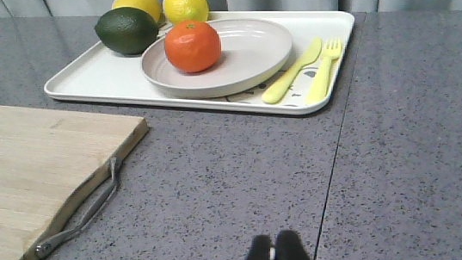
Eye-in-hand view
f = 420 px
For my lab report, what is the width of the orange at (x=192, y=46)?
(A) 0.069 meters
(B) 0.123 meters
(A) 0.069 meters
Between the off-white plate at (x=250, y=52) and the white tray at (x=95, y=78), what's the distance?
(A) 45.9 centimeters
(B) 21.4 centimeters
(B) 21.4 centimeters
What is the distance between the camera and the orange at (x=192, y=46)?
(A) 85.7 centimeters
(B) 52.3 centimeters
(B) 52.3 centimeters
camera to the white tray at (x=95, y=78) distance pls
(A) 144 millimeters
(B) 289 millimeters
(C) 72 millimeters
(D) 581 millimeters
(D) 581 millimeters
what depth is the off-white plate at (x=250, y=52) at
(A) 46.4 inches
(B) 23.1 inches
(B) 23.1 inches
